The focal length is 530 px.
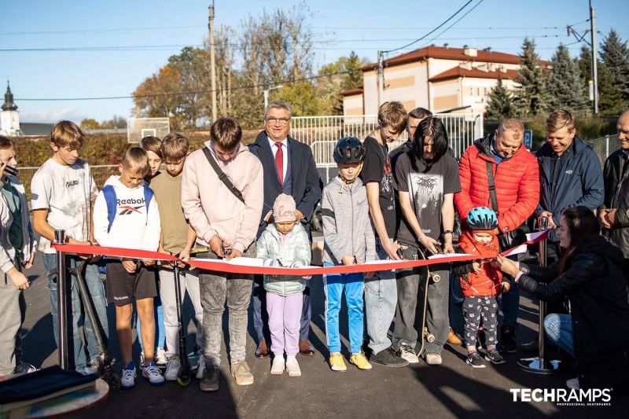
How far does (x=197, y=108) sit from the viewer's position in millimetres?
56656

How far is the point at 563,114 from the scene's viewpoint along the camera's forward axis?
18.3 ft

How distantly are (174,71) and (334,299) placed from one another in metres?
68.8

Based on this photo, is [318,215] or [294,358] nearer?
[294,358]

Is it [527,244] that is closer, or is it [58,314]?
[58,314]

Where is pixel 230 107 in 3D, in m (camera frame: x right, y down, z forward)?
(-7.19, -8.78, 45.78)

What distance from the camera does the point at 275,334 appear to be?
521 cm

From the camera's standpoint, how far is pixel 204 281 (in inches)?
195

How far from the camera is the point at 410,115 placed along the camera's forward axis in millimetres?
5777

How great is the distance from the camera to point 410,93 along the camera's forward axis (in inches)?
2689

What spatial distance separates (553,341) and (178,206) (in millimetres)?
3780

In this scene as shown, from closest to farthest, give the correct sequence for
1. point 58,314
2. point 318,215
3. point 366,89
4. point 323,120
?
point 58,314
point 318,215
point 323,120
point 366,89

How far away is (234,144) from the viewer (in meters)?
4.78

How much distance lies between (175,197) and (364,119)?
48.2ft

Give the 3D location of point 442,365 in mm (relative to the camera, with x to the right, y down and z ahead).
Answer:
(1271, 1557, 5305)

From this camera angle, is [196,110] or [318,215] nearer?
[318,215]

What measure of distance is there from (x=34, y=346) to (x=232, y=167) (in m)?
3.43

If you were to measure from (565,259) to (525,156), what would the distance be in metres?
1.33

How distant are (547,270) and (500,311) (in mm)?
2135

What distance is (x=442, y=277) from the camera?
538cm

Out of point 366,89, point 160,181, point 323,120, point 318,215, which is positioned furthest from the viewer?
point 366,89

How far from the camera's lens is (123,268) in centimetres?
498

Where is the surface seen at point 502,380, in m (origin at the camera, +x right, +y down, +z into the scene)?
(1.72, 1.57, 4.88)
